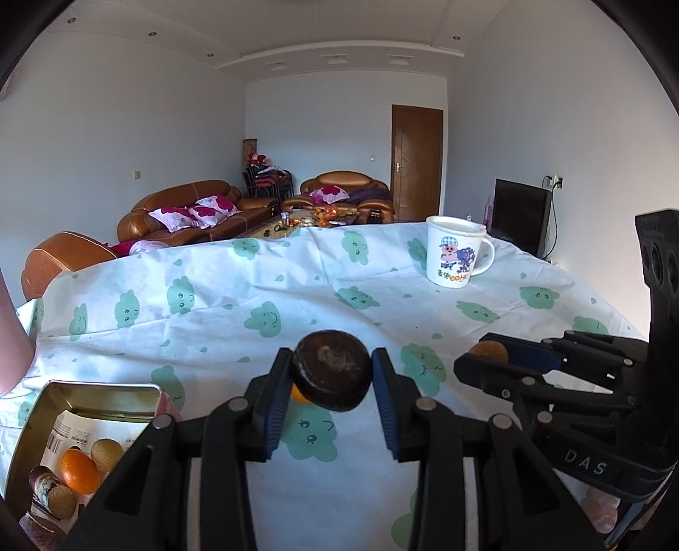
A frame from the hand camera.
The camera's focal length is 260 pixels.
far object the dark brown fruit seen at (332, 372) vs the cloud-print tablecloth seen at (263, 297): The cloud-print tablecloth
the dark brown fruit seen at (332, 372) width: 4 centimetres
